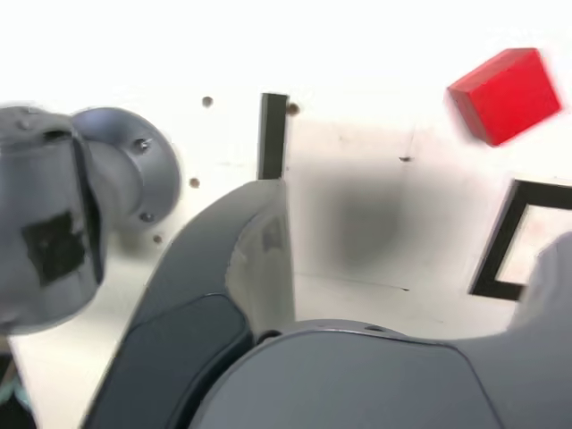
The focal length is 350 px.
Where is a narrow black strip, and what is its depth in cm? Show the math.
Pixel: (273, 106)
Edge pixels: (259, 136), (284, 137)
Size in the image = √((284 − 259)² + (137 − 136)²) = 25 px
Actual size ≈ 1.9 cm
Depth = focal length × actual size / size in the image = 350 × 1.9 / 25 = 26.6 cm
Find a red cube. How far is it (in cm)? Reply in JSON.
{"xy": [507, 94], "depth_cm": 19.9}
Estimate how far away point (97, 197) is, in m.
0.22
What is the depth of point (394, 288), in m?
0.31
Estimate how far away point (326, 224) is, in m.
0.29
